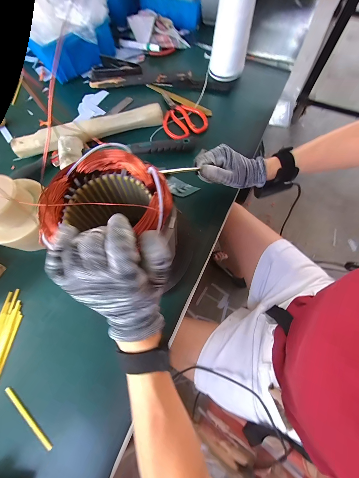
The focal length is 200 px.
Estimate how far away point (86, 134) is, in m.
0.410
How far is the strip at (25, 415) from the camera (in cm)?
29.1
